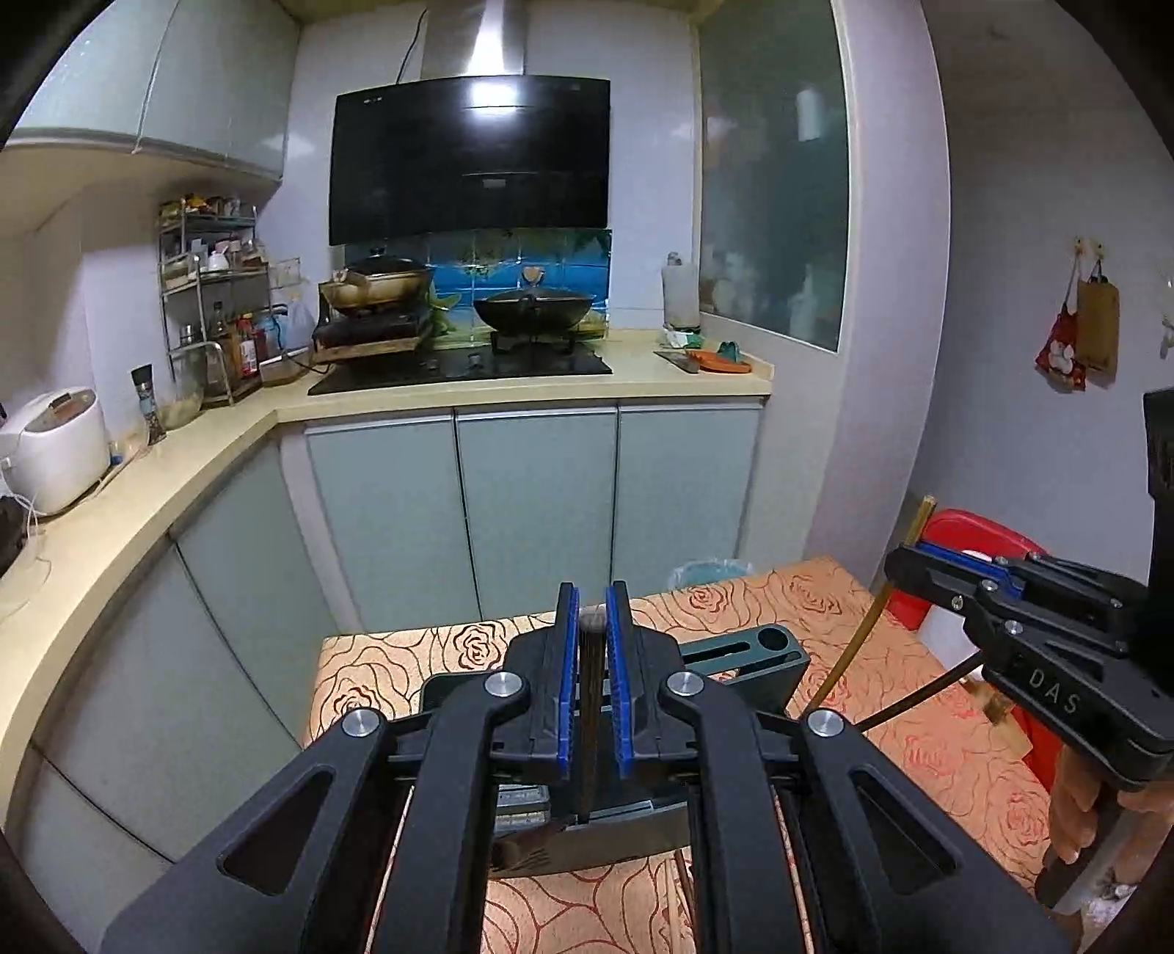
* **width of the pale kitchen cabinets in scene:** 36.6 centimetres
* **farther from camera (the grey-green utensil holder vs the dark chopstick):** the grey-green utensil holder
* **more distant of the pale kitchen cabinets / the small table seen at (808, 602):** the pale kitchen cabinets
